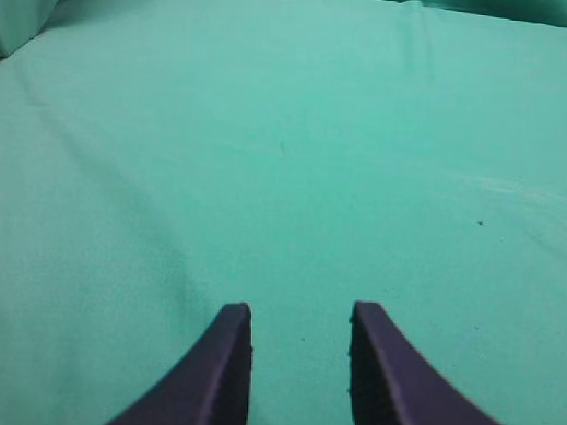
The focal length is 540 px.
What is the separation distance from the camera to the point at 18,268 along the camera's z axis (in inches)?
11.73

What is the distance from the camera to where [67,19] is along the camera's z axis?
512mm

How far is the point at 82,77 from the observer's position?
448 mm

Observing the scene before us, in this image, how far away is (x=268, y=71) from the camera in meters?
0.475

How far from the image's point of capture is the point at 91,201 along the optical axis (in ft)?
1.117

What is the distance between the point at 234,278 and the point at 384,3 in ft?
1.381

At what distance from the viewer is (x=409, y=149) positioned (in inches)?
15.79

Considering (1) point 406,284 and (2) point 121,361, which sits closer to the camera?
(2) point 121,361

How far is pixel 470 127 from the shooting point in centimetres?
42.8

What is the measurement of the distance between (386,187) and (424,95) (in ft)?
0.445

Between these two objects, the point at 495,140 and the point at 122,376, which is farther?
the point at 495,140

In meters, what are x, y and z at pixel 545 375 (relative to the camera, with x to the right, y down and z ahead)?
(0.128, 0.080, 0.263)

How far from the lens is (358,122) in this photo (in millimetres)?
423

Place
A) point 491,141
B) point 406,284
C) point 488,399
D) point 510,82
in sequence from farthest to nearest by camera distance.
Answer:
1. point 510,82
2. point 491,141
3. point 406,284
4. point 488,399

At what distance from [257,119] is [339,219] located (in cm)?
12.2

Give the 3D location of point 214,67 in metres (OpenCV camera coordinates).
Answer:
(-0.060, -0.127, 0.473)

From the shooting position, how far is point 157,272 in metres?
0.299

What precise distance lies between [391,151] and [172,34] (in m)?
0.249

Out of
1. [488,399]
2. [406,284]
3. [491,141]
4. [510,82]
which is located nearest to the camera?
[488,399]

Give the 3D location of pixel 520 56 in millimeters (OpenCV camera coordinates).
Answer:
(235, -155, 530)

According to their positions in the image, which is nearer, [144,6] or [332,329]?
[332,329]

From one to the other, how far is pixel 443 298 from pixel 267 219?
0.378 ft

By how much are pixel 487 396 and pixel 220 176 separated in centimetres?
21.1
